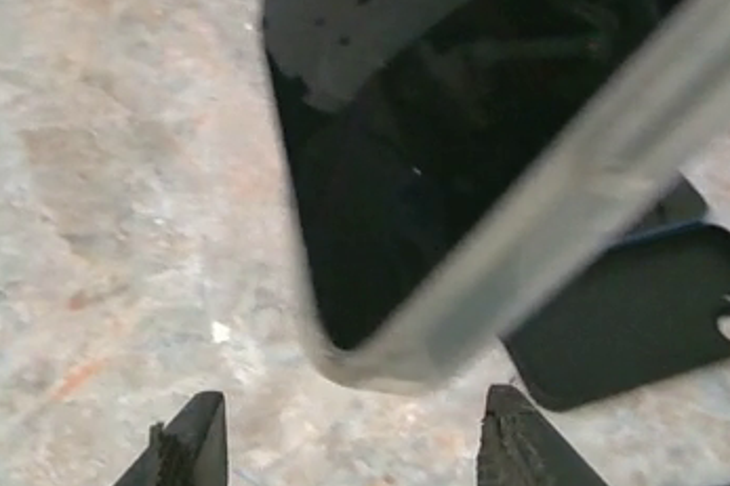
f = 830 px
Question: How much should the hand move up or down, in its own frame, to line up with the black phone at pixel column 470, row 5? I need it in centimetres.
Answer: up: 4.9 cm

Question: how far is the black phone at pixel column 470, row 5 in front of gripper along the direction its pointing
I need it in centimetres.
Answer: about 0.7 cm

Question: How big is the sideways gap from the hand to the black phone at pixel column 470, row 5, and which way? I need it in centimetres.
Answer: right: 1.0 cm

